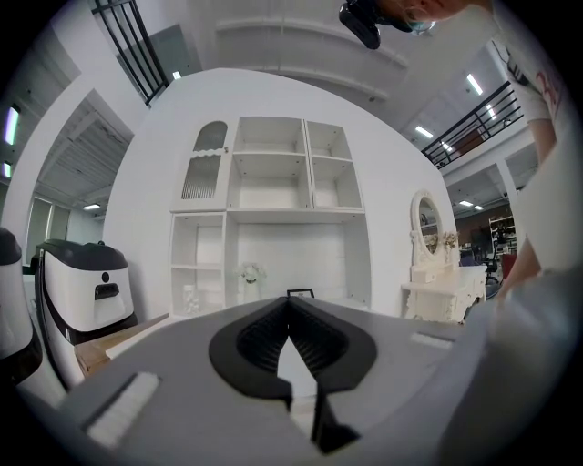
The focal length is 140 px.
Operator: What's the camera's distance to the spot at pixel 338,268?
1) 133.6 cm
2) 85.4 cm
3) 54.6 cm
4) 209.1 cm
Robot: 2) 85.4 cm
Operator: Need depth of the spot at pixel 292,179 from the camera.
1) 91.2 cm
2) 46.1 cm
3) 64.8 cm
4) 32.8 cm
Robot: 1) 91.2 cm
Operator: Estimate depth: the spot at pixel 318,214.
1) 31.9 cm
2) 68.6 cm
Robot: 2) 68.6 cm
Operator: Estimate the distance from the camera to the spot at pixel 312,249.
1) 85.6 cm
2) 44.7 cm
Robot: 1) 85.6 cm
